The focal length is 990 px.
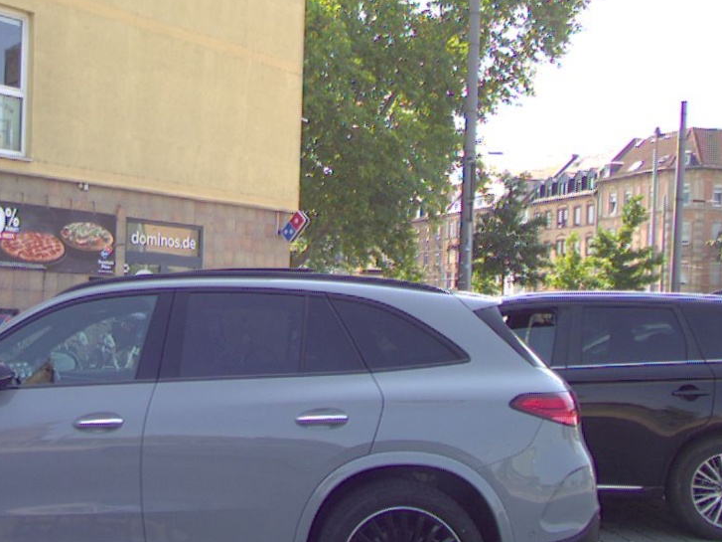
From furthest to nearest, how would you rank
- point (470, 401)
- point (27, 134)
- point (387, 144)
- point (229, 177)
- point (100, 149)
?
point (387, 144)
point (229, 177)
point (100, 149)
point (27, 134)
point (470, 401)

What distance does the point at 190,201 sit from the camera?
18.0 meters

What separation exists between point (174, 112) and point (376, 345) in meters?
13.8

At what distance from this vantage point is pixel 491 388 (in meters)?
4.60

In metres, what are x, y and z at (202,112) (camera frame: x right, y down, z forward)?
(-2.90, -2.80, 18.11)

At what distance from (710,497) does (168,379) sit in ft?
15.3

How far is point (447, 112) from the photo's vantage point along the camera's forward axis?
35646mm

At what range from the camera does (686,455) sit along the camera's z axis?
7.50 meters

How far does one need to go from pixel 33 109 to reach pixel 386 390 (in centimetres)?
1204

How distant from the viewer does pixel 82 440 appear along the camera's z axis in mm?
4250

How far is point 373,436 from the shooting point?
14.5 feet

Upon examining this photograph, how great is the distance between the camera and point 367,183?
2929cm

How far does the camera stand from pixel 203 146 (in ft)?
59.3

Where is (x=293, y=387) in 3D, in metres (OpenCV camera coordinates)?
(-0.31, 0.50, 4.50)

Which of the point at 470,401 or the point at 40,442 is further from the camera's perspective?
the point at 470,401

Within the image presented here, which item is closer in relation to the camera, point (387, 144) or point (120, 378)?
point (120, 378)

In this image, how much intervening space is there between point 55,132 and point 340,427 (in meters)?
12.2

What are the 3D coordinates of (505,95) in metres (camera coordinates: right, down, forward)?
(5.55, -6.72, 42.63)

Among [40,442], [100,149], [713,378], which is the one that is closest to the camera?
[40,442]

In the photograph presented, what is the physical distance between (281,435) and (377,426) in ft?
1.39

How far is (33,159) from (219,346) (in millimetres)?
11499

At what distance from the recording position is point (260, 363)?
4597 millimetres

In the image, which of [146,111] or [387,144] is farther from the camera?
[387,144]
